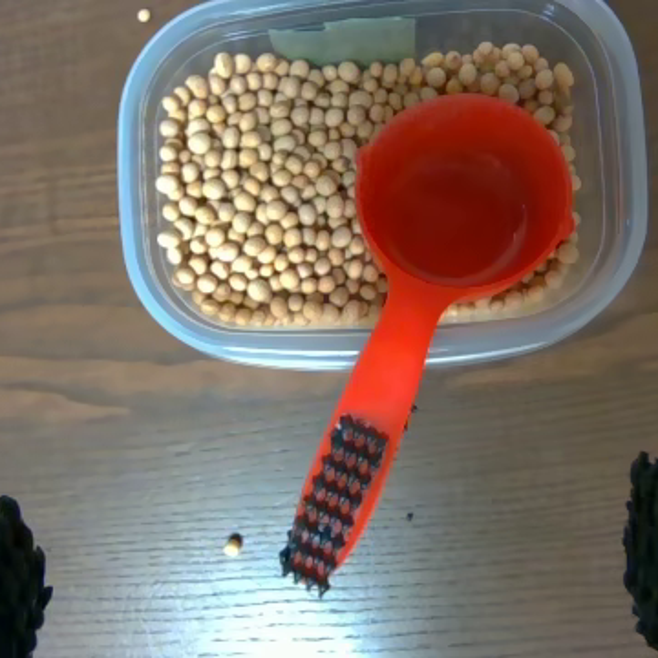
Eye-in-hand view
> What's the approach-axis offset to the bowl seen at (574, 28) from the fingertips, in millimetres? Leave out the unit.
129
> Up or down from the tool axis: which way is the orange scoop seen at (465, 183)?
up
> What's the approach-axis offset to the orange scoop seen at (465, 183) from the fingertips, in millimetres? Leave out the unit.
122
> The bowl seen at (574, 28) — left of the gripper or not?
no
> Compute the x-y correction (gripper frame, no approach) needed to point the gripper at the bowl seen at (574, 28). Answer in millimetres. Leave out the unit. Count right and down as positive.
80, -79
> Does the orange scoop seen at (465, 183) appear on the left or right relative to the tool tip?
right
